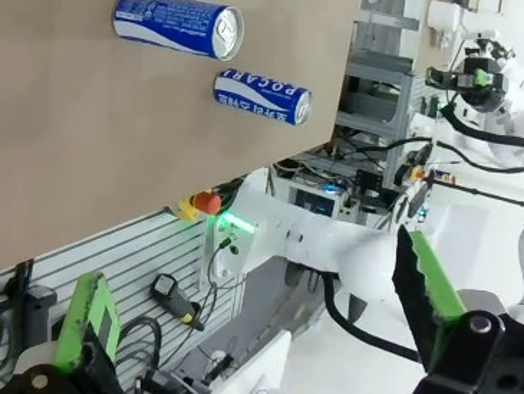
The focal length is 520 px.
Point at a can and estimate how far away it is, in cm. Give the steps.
Pixel: (194, 26)
Edge pixels: (173, 48), (184, 0)
Span in pixels = sqrt((184 - 173)**2 + (48 - 0)**2) = 49 px
Physical span ~ 4.8 cm
Depth = focal length * physical span / span in pixels = 520 * 4.8 / 49 = 50.9 cm
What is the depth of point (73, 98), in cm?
51.9
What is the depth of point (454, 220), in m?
2.756
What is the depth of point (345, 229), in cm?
100.5
